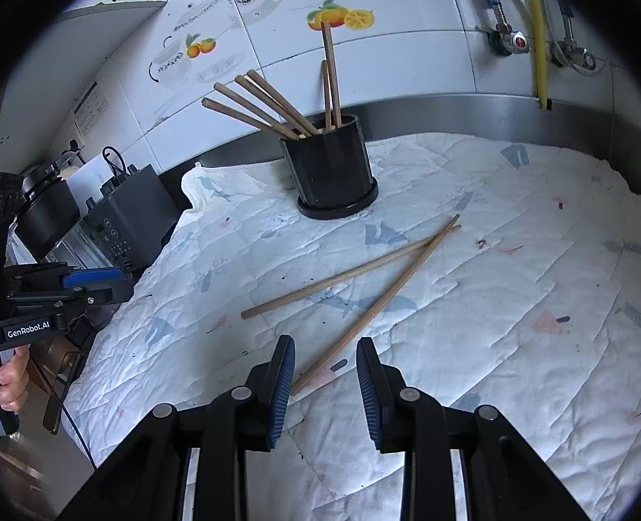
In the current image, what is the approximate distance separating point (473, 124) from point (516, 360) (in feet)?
1.135

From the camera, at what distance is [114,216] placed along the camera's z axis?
0.354 metres

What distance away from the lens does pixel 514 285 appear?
0.582ft

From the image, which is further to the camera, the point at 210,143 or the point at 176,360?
the point at 210,143

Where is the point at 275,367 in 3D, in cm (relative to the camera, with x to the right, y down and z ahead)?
(-1.6, 3.8, 8.8)

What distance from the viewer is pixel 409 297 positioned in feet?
0.679

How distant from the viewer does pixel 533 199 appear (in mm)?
244

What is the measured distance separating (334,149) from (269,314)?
0.190 metres

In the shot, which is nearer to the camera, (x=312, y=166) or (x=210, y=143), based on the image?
(x=312, y=166)

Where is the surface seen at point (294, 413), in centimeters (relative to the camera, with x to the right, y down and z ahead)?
(-1.8, 10.5, 16.0)

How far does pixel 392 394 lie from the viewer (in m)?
0.073

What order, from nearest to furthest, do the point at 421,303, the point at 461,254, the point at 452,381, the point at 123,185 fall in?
the point at 452,381 → the point at 421,303 → the point at 461,254 → the point at 123,185

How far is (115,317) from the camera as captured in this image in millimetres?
327

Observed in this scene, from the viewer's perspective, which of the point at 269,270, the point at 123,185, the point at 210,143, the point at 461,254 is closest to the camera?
the point at 461,254

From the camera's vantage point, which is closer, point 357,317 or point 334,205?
point 357,317

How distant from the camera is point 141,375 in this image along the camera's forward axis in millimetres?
222

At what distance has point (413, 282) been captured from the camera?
21.7 cm

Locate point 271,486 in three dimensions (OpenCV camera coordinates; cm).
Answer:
(-3.2, 14.3, 12.0)

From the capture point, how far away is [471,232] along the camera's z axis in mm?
241

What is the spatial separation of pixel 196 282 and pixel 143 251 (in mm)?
192

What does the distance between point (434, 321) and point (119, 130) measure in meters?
0.752

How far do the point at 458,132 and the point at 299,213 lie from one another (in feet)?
0.907

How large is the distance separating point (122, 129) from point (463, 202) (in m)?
0.728
